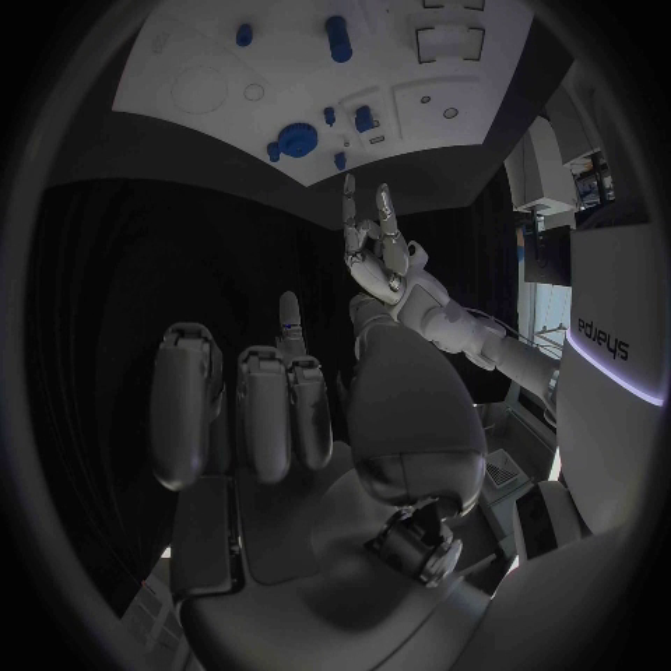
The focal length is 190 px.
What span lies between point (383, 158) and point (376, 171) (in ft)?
0.172

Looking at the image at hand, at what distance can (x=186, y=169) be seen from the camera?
0.687 ft

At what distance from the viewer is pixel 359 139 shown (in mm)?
238

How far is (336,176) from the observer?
0.369m

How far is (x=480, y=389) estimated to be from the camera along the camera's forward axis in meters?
1.090

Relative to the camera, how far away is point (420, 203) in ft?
1.824

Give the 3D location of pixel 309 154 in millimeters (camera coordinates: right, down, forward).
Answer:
(-39, -258, 274)

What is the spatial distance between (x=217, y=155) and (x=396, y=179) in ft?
1.313

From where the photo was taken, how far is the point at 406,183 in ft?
1.368

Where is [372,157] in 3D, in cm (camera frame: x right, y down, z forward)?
(8.1, -28.1, 30.1)

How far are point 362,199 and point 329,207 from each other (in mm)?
106

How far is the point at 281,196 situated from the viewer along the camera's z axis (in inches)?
16.27

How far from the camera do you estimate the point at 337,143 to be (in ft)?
0.836

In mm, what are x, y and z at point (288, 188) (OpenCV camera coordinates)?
(-100, -277, 382)

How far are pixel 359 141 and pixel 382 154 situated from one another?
6.3cm

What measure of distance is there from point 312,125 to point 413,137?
0.562 feet

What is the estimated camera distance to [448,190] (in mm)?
442
